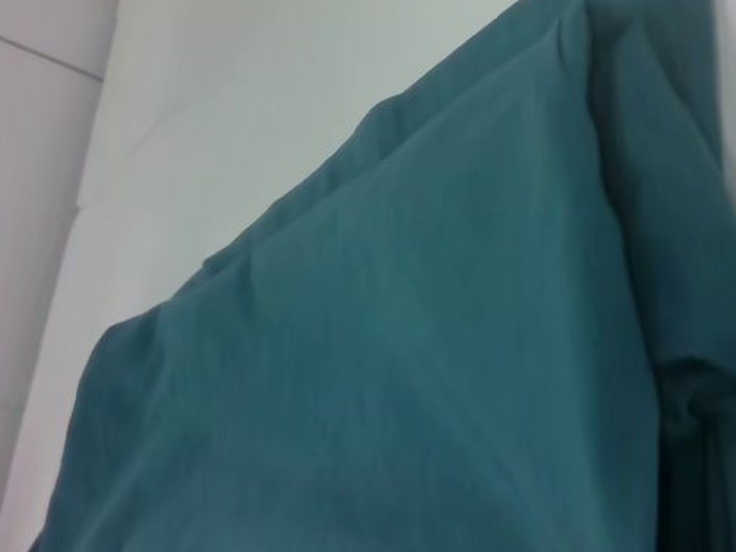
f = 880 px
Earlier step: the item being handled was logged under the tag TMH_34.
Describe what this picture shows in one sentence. A close-up of folded teal fabric lying against a plain whitish surface, with a pale grey area at the left edge.
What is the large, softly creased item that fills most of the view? It is a piece of fabric, possibly a garment.
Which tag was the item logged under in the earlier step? TMH_34
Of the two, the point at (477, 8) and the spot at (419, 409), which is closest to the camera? spot at (419, 409)
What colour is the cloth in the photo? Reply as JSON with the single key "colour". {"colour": "teal"}
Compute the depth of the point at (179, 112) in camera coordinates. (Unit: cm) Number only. 74.2
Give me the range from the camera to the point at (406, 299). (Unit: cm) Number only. 32.8
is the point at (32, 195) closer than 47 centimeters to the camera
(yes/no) No.
